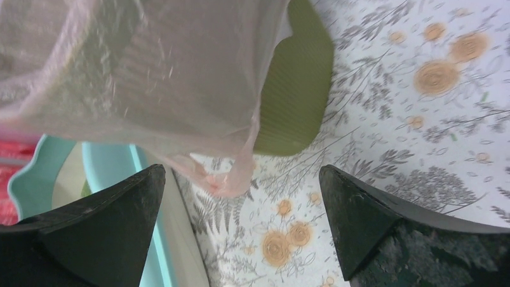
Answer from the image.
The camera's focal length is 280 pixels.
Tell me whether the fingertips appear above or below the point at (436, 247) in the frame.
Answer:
In the frame, the fingertips are above the point at (436, 247).
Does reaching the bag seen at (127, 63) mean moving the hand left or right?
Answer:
left
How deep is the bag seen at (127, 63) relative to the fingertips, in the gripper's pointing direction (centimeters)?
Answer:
3.1 cm in the pointing direction.
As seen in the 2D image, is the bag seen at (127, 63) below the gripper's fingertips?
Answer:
No.
